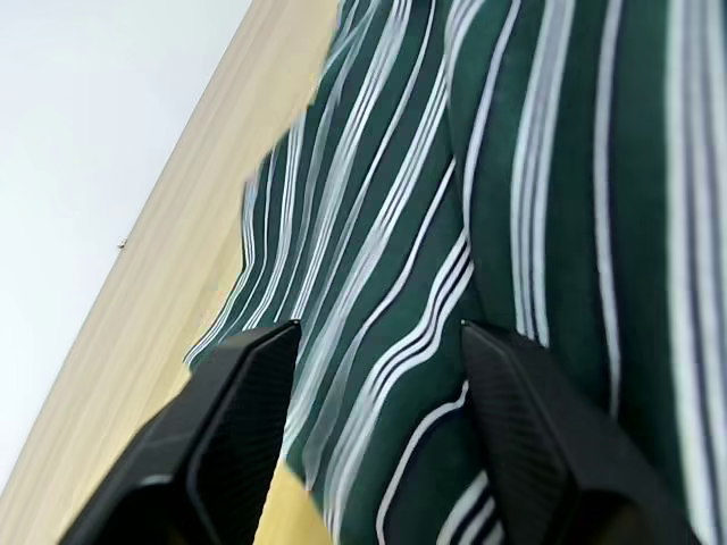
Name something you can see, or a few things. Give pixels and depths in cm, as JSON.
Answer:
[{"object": "striped cloth", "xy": [544, 172], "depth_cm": 9.3}]

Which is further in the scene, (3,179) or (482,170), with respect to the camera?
(3,179)

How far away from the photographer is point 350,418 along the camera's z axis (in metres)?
0.109

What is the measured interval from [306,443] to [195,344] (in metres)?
0.140

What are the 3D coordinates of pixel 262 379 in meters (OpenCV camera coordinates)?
(-0.023, 0.019, 0.076)

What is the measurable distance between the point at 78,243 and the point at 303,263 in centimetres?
66.2

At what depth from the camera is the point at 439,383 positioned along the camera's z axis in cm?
9.3

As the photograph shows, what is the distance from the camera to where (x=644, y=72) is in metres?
0.082

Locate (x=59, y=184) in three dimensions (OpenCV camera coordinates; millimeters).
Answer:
(-527, -187, 584)

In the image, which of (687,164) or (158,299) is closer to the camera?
(687,164)

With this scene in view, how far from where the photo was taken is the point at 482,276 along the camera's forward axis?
0.312ft

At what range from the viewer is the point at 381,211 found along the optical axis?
0.462ft

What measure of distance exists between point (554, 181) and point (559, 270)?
0.080 ft

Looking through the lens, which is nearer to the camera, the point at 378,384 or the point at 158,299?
the point at 378,384

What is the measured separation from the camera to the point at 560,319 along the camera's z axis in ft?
0.268

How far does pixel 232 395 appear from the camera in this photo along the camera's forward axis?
0.204 ft

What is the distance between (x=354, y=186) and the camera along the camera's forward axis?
0.161 m

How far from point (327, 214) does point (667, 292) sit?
136 mm
